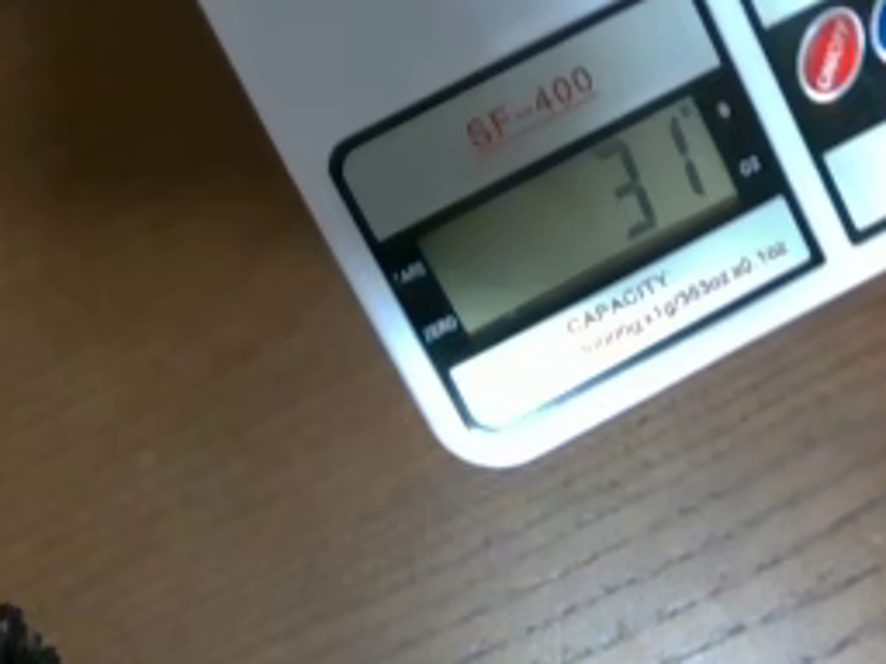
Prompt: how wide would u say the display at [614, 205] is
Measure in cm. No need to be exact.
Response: 2 centimeters

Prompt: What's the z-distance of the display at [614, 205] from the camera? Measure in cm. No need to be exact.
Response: 19 centimeters

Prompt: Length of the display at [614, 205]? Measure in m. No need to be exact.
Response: 0.05 meters

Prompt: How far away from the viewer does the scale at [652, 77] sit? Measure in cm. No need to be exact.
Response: 19 centimeters

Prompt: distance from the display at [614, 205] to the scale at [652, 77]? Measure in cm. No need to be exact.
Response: 2 centimeters

